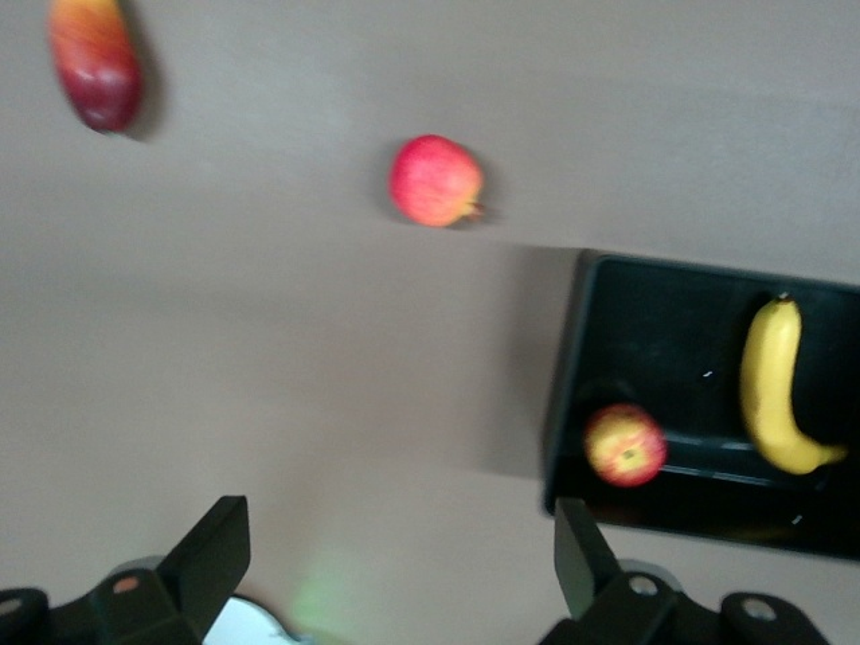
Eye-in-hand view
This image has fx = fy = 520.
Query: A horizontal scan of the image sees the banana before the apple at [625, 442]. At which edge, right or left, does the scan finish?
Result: Left
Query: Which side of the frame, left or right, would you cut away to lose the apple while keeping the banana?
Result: Left
